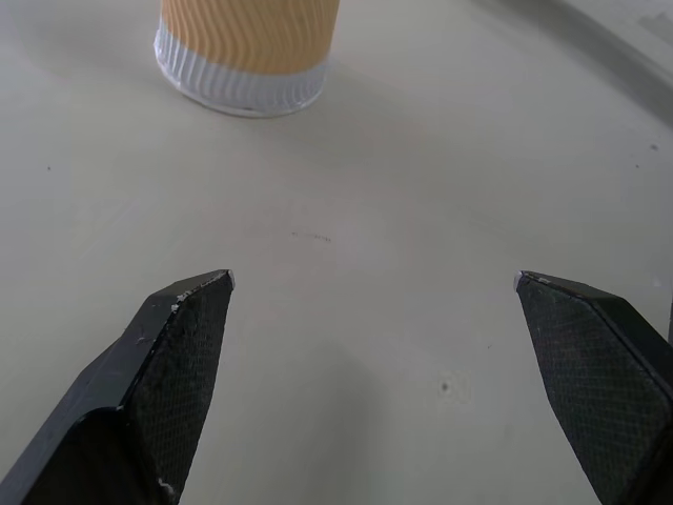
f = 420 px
Question: How much distance separates the camera from pixel (322, 88), in centimeters?
Answer: 19 centimetres

Question: How much distance separates the camera from pixel (424, 384), in centimeters?
Answer: 13 centimetres

Question: How much distance separates the camera from pixel (291, 448), in centimeters?
Answer: 10 centimetres

Question: How much distance separates the camera from pixel (244, 174), in centimeters?
Answer: 15 centimetres

Question: How much distance separates the camera from pixel (270, 29), in centimeters?
Answer: 14 centimetres

